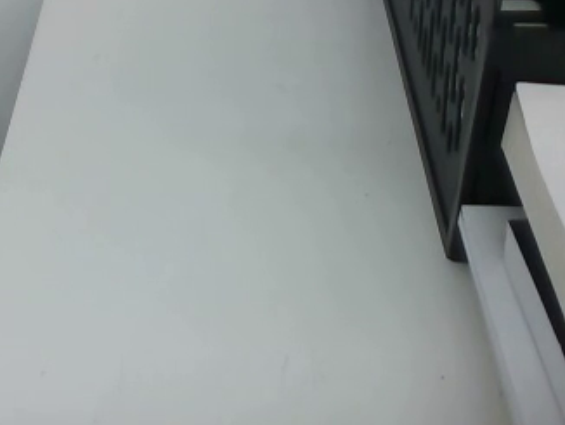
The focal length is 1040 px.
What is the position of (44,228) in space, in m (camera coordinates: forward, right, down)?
(0.409, -0.095, 0.006)

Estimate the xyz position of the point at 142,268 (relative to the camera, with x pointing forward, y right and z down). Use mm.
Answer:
(391, -52, 21)

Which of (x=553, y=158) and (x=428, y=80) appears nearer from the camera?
(x=553, y=158)

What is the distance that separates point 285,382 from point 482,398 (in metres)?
0.06

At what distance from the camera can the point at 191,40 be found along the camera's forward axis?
0.53m

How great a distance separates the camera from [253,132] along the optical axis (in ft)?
1.54

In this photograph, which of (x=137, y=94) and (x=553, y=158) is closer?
(x=553, y=158)

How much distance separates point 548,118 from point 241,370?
0.13 meters

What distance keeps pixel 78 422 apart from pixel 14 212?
0.12 metres

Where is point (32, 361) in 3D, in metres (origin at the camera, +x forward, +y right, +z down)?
(0.350, -0.085, 0.051)

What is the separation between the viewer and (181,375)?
347 mm

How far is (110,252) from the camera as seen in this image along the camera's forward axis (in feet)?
1.30

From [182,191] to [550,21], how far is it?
0.798 ft

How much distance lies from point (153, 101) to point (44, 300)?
14.3cm

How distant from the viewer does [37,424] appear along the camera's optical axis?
32.8 cm

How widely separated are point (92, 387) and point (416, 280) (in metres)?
0.13

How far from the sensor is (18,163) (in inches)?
17.50

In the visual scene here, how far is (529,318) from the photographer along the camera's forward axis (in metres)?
0.33

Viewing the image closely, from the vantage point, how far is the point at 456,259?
0.40 metres

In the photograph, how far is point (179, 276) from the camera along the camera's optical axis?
0.39 m
